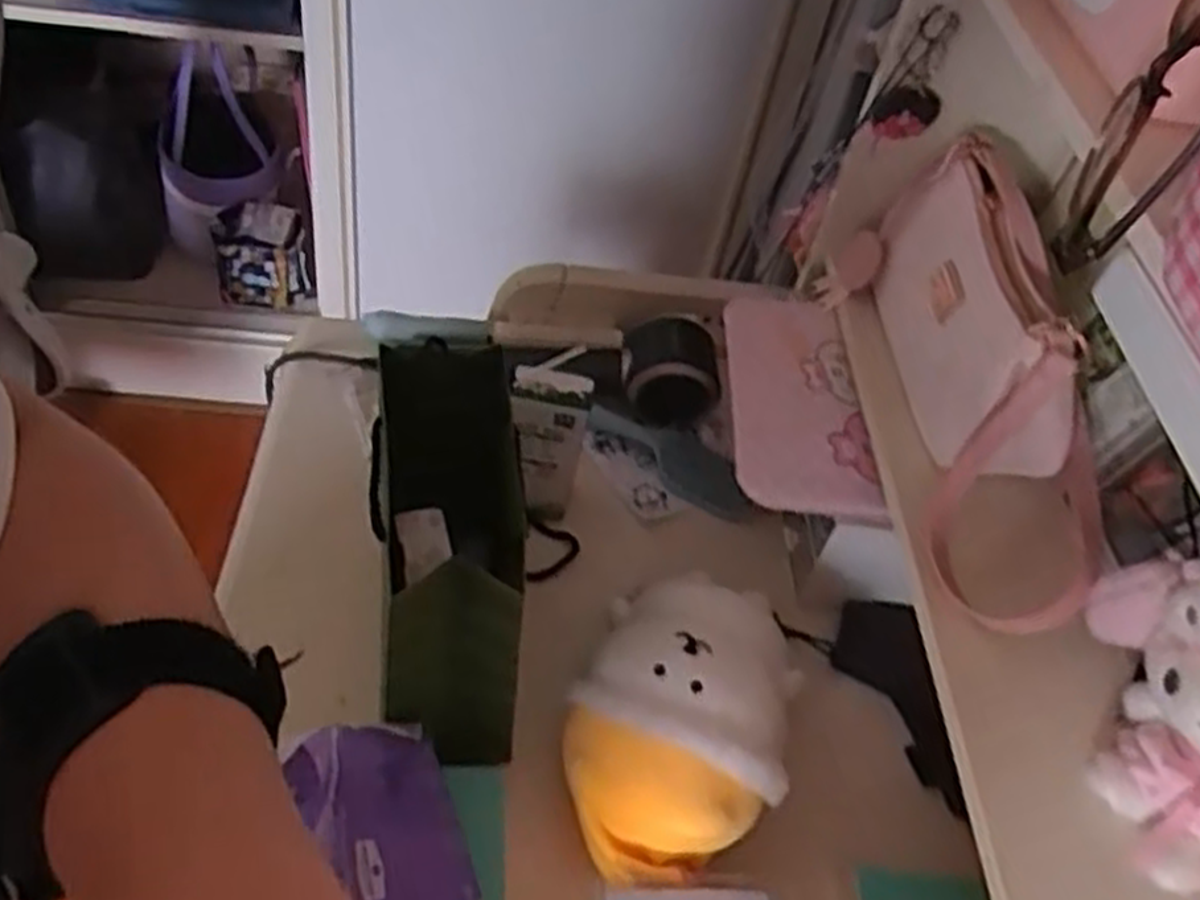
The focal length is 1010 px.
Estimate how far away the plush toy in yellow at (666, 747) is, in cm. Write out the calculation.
Edges: (680, 576), (680, 882)
True size ~ 18.5 cm
Size in pixels = 882 - 576 = 306 px
Distance = focal length * true size / size in pixels = 1010 * 18.5 / 306 = 61.1 cm
